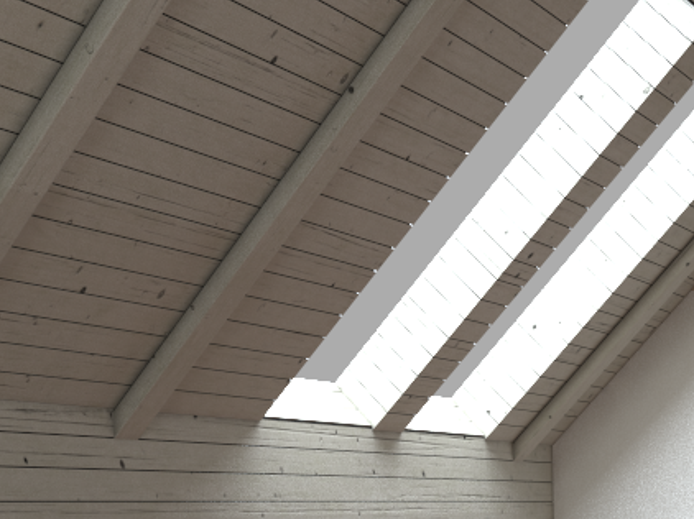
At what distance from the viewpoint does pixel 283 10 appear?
238cm

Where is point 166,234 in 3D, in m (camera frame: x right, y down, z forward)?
(-0.31, -0.04, 2.56)

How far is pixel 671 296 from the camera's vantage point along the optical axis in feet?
14.2

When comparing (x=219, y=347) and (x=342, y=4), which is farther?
(x=219, y=347)

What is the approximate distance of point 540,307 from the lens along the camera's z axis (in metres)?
4.13

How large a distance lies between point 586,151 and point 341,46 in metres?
1.06

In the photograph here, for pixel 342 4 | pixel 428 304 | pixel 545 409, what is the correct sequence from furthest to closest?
pixel 545 409
pixel 428 304
pixel 342 4

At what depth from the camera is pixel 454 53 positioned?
2.77 m

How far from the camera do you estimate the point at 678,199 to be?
3.96 metres

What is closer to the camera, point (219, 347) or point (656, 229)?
point (219, 347)

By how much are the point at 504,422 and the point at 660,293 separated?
57 centimetres

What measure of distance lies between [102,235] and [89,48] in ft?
1.35

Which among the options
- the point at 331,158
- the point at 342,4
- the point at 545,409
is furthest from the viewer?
the point at 545,409

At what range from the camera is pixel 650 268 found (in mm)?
4078

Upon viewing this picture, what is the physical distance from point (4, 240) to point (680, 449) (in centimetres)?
266

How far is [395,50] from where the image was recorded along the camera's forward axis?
8.46 ft

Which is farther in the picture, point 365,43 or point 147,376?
point 147,376

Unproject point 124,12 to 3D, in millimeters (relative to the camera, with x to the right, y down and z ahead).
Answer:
(-303, -328, 2105)

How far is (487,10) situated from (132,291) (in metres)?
0.81

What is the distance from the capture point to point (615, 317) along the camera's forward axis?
4165 mm

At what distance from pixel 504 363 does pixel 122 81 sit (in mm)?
2132

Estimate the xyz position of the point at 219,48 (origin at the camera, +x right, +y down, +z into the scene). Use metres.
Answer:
(-0.19, -0.31, 2.34)

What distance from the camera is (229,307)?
2758 mm
